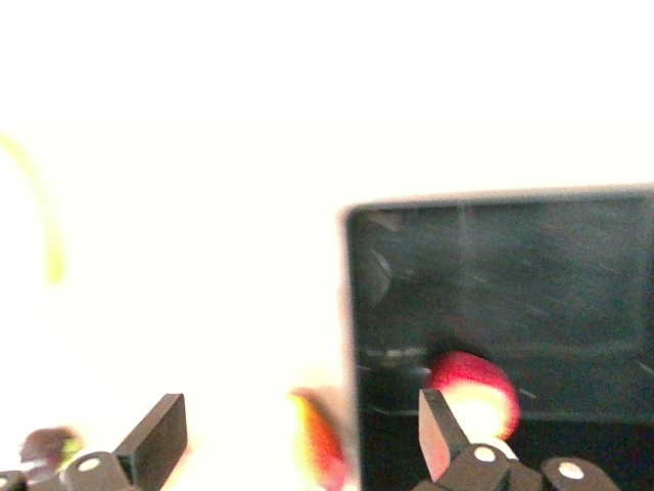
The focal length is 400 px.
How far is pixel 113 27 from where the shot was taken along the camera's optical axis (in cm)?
33.5

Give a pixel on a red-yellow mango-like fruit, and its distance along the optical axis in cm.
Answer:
[318,450], 39.3 cm

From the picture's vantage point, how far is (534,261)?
338 millimetres

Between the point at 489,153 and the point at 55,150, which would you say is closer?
the point at 489,153

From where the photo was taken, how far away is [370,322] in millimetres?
375

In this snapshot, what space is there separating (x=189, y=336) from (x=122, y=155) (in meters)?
0.188

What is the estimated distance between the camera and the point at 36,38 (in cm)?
34.7

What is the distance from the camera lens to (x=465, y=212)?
0.335 meters

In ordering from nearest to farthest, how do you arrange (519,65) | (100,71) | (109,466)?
(109,466), (519,65), (100,71)

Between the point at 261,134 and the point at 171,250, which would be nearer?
the point at 261,134

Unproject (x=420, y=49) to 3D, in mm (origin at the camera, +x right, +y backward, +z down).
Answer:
(70, -307, -156)

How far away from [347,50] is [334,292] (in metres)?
0.207

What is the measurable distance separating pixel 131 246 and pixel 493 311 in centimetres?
35.0

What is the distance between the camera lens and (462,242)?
0.343 m

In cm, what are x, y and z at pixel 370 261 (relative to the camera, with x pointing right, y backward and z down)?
(3.6, -35.9, 1.0)

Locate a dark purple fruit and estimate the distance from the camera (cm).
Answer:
(47, 446), 44.4 cm

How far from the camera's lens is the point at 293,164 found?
0.346 meters

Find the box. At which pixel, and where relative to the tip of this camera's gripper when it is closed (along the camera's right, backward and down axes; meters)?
(531,276), offset (0.186, -0.178, -0.039)

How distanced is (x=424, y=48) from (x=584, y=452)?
1.198 feet

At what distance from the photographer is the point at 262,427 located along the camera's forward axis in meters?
0.424
